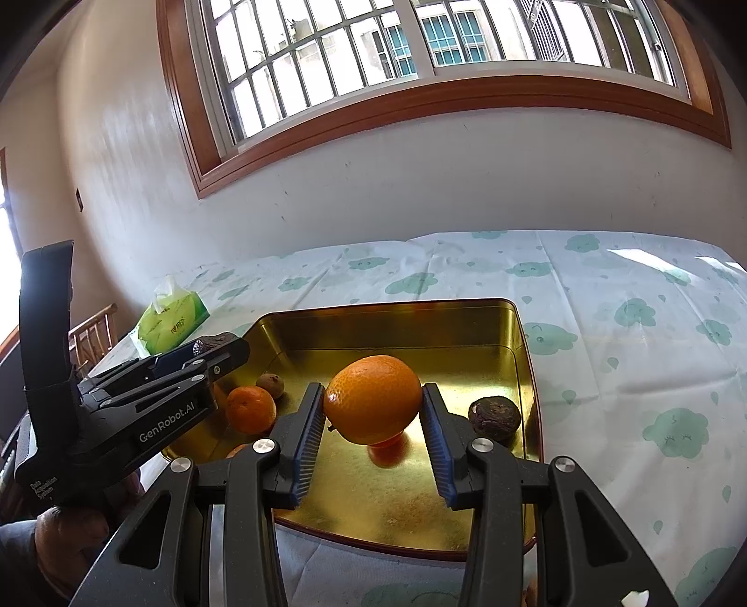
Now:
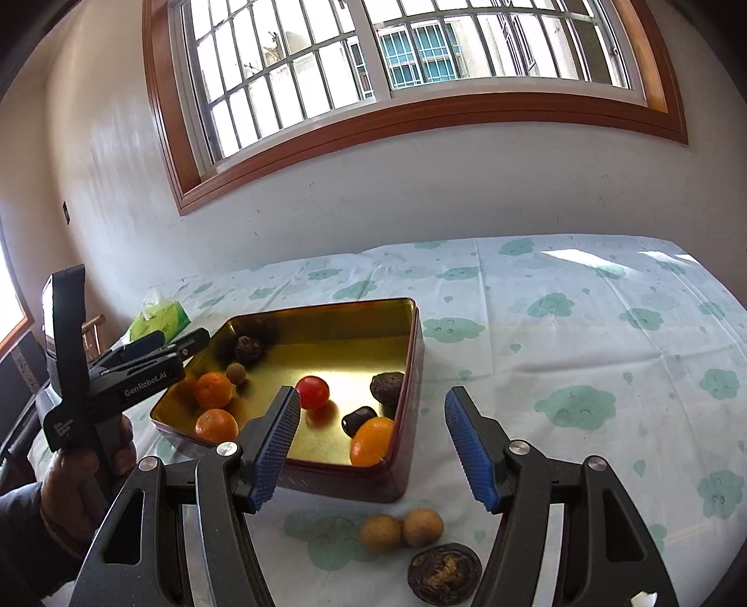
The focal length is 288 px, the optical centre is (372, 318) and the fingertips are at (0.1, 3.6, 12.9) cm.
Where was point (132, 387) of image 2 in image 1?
[150, 429]
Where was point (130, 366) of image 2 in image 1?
[140, 394]
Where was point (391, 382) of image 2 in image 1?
[498, 412]
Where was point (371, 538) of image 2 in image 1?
out of view
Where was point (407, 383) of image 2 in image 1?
[539, 417]
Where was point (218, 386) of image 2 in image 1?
[260, 406]
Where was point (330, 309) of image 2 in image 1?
[395, 310]
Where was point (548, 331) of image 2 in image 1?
[640, 344]
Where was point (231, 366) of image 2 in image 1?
[265, 376]
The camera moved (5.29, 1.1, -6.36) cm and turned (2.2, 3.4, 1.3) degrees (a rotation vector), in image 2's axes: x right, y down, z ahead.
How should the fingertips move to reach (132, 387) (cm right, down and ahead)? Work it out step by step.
In image 1: (150, 429)
Lens distortion: too large to triangulate
Depth by eye: about 13.5 cm
Right of the camera: about -15.6 cm
Down from the camera: about 4.5 cm
From the fingertips = (right, down, depth) - fingertips = (-15.6, 4.5, 13.5) - (0.1, 3.6, 12.9) = (-15.7, 0.9, 0.6) cm
Between the fingers? no
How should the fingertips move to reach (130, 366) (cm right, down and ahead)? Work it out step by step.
In image 1: (140, 394)
Lens distortion: too large to triangulate
Depth by eye: about 15.1 cm
Right of the camera: about -17.6 cm
Down from the camera: about 3.5 cm
From the fingertips = (right, down, depth) - fingertips = (-17.6, 3.5, 15.1) - (0.1, 3.6, 12.9) = (-17.7, -0.1, 2.2) cm
Between the fingers? no
